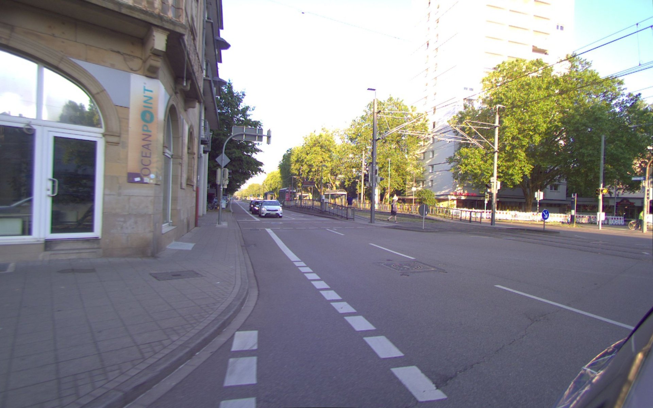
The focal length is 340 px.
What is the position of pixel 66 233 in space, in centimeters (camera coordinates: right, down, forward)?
(-503, 63, 666)

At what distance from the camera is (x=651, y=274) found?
7.17 meters

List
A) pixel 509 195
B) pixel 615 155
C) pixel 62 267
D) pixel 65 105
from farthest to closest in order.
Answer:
pixel 509 195 > pixel 615 155 > pixel 65 105 > pixel 62 267

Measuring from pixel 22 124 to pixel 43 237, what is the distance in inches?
80.1

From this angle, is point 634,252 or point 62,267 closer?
point 62,267

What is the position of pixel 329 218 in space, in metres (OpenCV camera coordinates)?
(0.56, 1.37, 26.10)

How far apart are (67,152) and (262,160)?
3326cm

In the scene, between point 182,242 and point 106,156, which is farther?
point 182,242

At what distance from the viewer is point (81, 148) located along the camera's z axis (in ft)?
22.2

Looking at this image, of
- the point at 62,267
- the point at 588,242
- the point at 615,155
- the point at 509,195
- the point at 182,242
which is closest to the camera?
the point at 62,267

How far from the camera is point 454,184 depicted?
59351 millimetres

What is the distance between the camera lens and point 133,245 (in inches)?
283

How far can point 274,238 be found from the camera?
13175mm

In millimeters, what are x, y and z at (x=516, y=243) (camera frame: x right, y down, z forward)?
(7011, 1509, 12182)

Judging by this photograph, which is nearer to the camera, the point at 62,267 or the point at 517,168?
the point at 62,267

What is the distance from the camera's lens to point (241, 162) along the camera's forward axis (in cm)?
3627

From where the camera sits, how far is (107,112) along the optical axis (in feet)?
22.3

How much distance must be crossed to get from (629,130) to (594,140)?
504 centimetres

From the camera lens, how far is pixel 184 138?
11.3m

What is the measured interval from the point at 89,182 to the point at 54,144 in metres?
0.88

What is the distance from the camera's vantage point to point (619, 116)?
1635 inches

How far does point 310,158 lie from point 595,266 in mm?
67642

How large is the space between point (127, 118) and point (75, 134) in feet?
3.24
